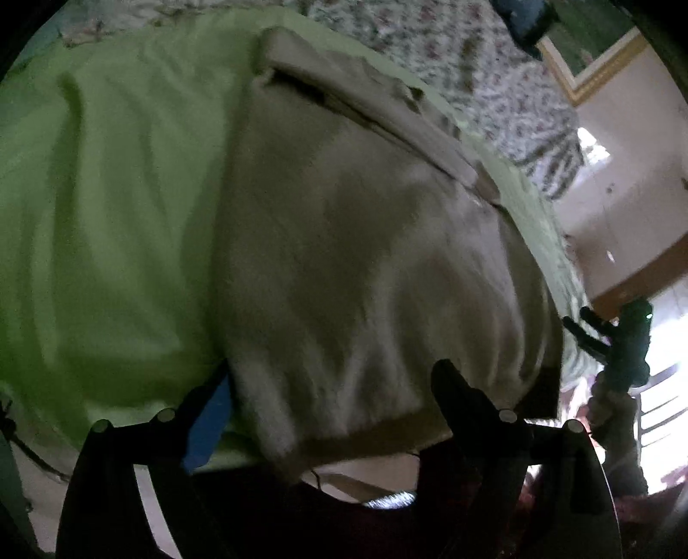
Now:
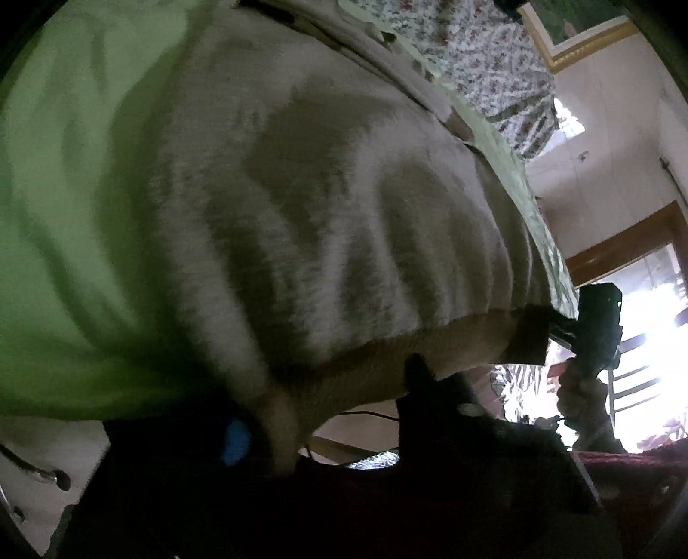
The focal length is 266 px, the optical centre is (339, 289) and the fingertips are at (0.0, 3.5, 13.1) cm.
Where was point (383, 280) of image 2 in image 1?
[392, 378]
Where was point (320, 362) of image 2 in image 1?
[341, 437]
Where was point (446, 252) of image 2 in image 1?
[452, 344]
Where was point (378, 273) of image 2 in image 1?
[387, 374]
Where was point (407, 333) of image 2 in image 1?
[411, 413]
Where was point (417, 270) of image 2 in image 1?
[423, 363]
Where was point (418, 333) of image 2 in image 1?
[419, 412]
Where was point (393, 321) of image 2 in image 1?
[399, 406]
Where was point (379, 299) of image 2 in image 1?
[388, 392]
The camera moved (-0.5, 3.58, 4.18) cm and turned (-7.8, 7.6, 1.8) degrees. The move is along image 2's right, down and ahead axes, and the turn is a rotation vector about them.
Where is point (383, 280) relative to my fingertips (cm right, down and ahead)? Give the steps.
Match in image 1: (392, 378)
Lens distortion: too large to triangulate
Estimated depth ≈ 11.5 cm
Right of the camera = (x − centre x) × depth ÷ focal length = (383 − 339) × 11.5 ÷ 266 = 1.9 cm
Down from the camera = (y − centre y) × depth ÷ focal length = (280 − 289) × 11.5 ÷ 266 = -0.4 cm
From the fingertips = (right, down, depth) − fingertips = (1.9, -0.4, 11.5) − (0.0, 3.5, 13.1) = (1.9, -3.9, -1.6) cm
Between the fingers? no
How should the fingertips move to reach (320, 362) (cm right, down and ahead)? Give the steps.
Match in image 1: (341, 437)
Lens distortion: too large to triangulate
Estimated depth ≈ 9.4 cm
Right of the camera = (x − centre x) × depth ÷ focal length = (320 − 339) × 9.4 ÷ 266 = -0.7 cm
Down from the camera = (y − centre y) × depth ÷ focal length = (362 − 289) × 9.4 ÷ 266 = 2.6 cm
From the fingertips = (right, down, depth) − fingertips = (-0.7, 2.6, 9.4) − (0.0, 3.5, 13.1) = (-0.7, -0.9, -3.7) cm
Between the fingers? maybe
